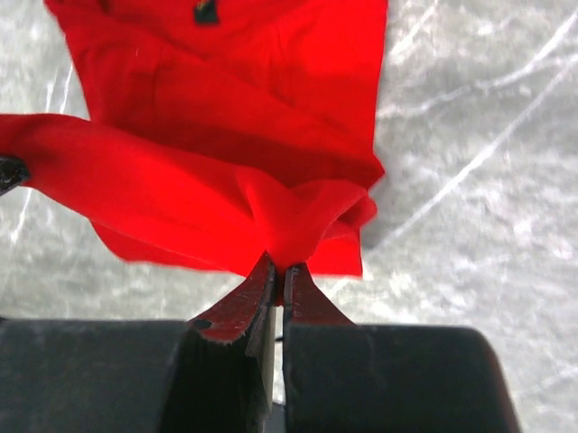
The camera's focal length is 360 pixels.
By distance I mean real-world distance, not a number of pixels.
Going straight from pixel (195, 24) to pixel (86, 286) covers 29.1cm.
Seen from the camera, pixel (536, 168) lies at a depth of 26.1cm.
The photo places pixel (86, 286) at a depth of 37.5cm.
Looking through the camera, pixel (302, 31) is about 23.8cm away.
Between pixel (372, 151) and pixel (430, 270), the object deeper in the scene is pixel (430, 270).
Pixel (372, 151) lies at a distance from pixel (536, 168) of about 12.3cm.
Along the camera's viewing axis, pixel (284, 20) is 23.6cm out.
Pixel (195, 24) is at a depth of 24.5cm.
